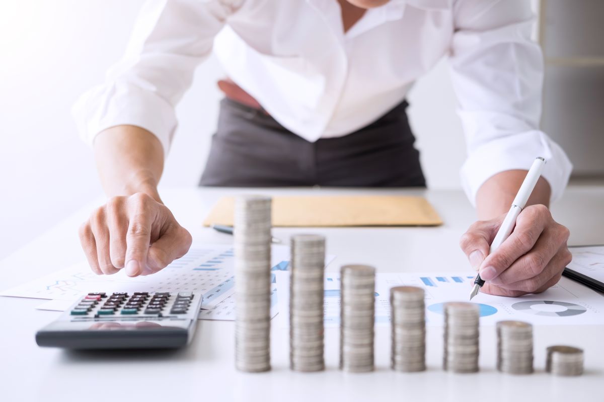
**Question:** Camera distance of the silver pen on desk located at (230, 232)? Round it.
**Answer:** Somewhere near 109 centimeters.

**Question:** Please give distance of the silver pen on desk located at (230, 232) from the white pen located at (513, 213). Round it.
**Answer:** About 36 centimeters, straight-line.

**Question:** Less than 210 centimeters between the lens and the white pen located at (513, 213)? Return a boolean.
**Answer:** True

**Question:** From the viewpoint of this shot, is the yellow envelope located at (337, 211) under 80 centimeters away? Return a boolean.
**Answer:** False

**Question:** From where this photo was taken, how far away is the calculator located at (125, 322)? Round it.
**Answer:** About 74 centimeters.

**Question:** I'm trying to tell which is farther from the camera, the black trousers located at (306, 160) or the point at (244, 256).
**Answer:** The black trousers located at (306, 160) lie farther out.

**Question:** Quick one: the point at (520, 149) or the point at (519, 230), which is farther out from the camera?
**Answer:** The more distant is the point at (520, 149).

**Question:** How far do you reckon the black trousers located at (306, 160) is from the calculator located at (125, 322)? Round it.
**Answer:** Best guess: 70 centimeters.

